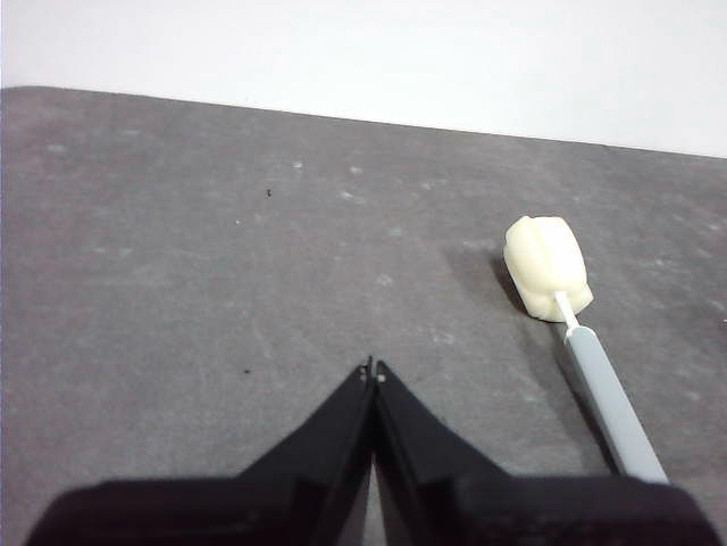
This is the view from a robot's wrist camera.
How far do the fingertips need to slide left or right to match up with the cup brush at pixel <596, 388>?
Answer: 5.1 inches right or so.
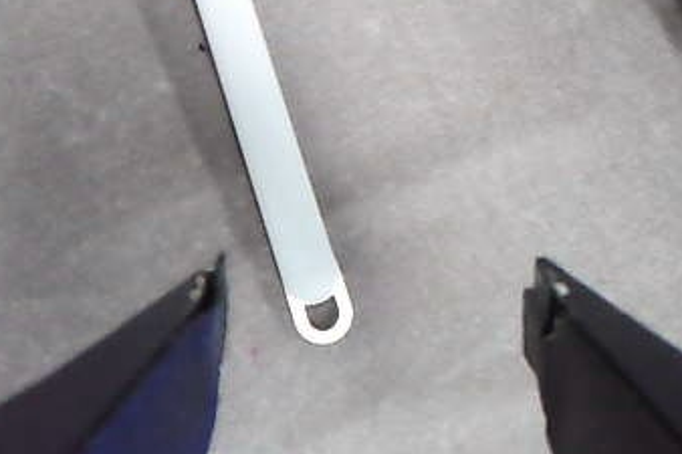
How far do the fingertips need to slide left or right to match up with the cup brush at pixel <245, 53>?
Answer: 1.8 inches left or so.
